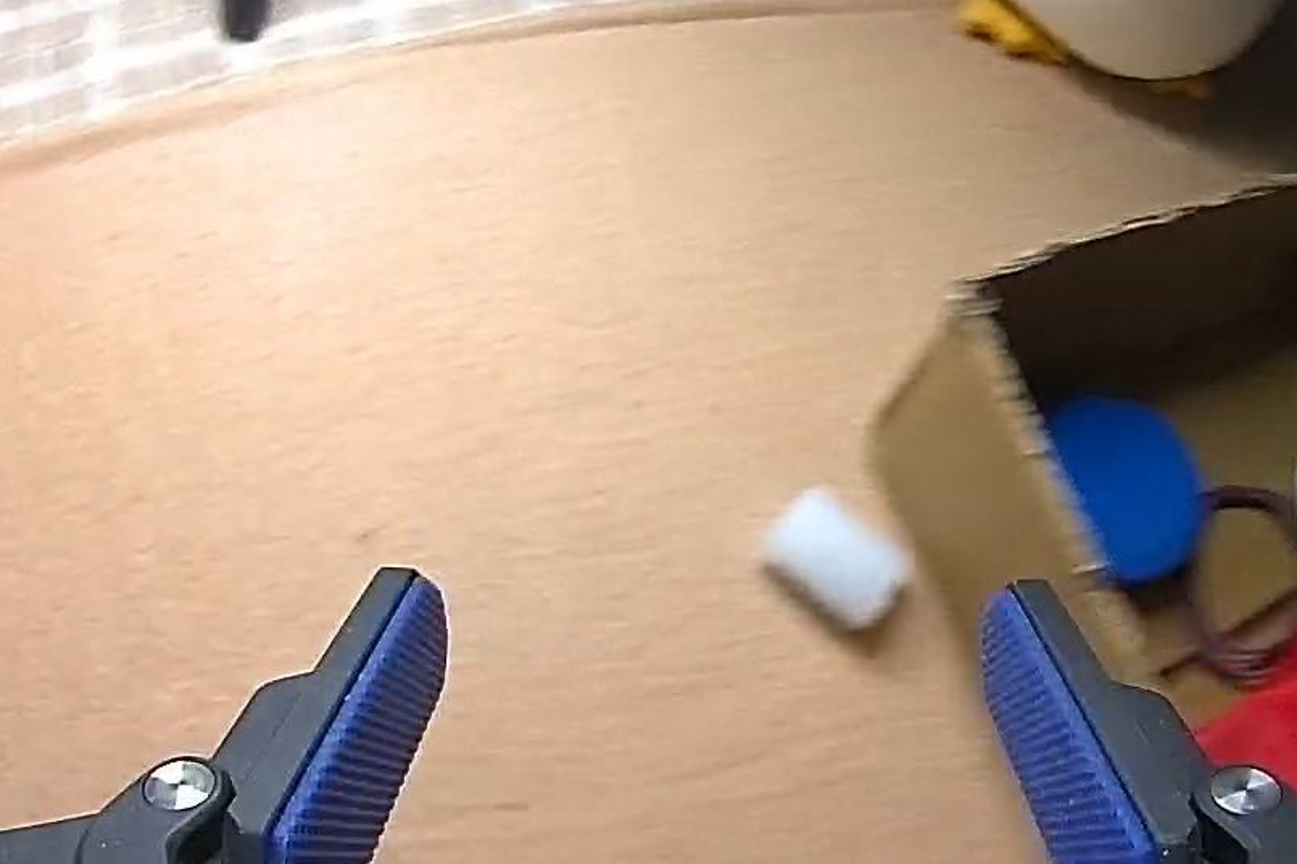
What is the longest dimension of the small white cap near (835,558), in millimeters? Digits only.
36
How much is the width of the small white cap near (835,558), in millimeters? Digits only.
25
The box near (953,426) is how far from the orange cloth near (227,386), in millimeters? Digits only.
171
